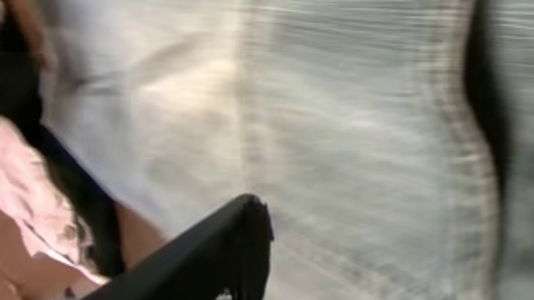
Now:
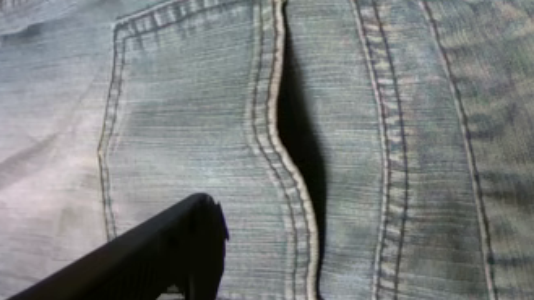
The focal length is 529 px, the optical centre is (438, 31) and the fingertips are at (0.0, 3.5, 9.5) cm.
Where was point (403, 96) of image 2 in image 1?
out of view
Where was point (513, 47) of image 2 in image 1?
out of view
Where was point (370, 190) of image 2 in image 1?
out of view
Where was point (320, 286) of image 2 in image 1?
[499, 285]
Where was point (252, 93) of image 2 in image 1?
[423, 25]
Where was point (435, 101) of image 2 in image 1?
out of view
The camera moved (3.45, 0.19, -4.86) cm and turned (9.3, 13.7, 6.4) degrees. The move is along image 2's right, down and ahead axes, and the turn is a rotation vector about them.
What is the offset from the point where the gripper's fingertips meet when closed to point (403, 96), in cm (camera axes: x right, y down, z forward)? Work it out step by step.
In image 1: out of view, so can't triangulate
Depth ≈ 17.5 cm
Right of the camera = (x − centre x) × depth / focal length = (403 − 438) × 17.5 / 529 = -1.2 cm
Down from the camera = (y − centre y) × depth / focal length = (96 − 31) × 17.5 / 529 = 2.2 cm
Offset = (right, down, depth) − fingertips = (-1.2, 2.2, 17.5) − (0.0, 3.5, 9.5) = (-1.2, -1.3, 8.0) cm
If I closed now, would that point be between the fingertips? no
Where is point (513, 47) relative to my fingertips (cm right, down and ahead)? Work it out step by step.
In image 1: out of view, so can't triangulate
Depth ≈ 15.5 cm
Right of the camera = (x − centre x) × depth / focal length = (513 − 438) × 15.5 / 529 = 2.2 cm
Down from the camera = (y − centre y) × depth / focal length = (47 − 31) × 15.5 / 529 = 0.5 cm
Offset = (right, down, depth) − fingertips = (2.2, 0.5, 15.5) − (0.0, 3.5, 9.5) = (2.2, -3.0, 6.0) cm
If I closed now, would that point be between the fingertips? no
